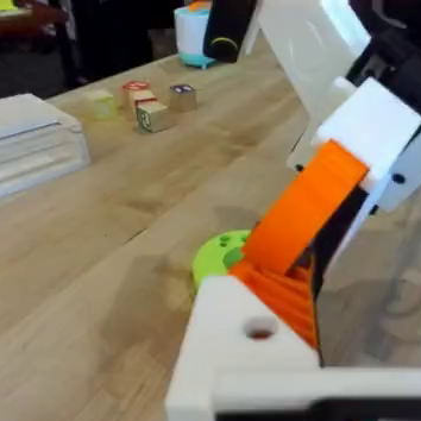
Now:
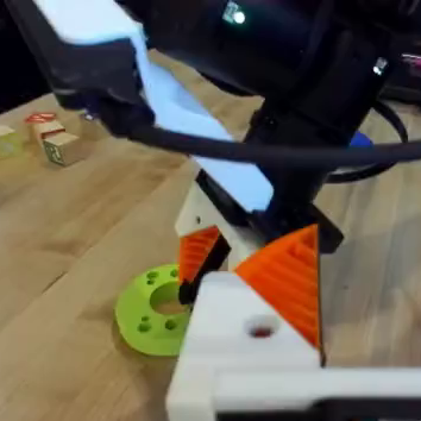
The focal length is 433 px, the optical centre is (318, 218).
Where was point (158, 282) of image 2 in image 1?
[230, 245]
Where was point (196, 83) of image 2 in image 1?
[273, 68]
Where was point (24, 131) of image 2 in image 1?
[120, 97]
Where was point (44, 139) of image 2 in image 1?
[137, 106]
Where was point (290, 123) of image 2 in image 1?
hidden
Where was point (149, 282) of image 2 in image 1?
[222, 244]
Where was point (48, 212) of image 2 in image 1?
[134, 172]
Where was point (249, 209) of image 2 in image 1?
hidden
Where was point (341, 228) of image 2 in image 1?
[406, 223]
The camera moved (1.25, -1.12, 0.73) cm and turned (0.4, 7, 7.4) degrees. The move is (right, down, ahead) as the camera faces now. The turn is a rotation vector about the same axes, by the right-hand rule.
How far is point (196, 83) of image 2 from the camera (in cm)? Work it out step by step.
Same point in image 1: (273, 68)
Lens distortion: small
Without the rotation = (273, 68) rotated by (-0.4, -7, -7.4) degrees = (200, 79)
Parallax in x = 200 - 196 = 4 px, too small to triangulate
Estimated depth ≈ 81.6 cm
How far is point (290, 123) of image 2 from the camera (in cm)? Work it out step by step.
Same point in image 1: hidden, so can't triangulate
Estimated depth ≈ 23.7 cm
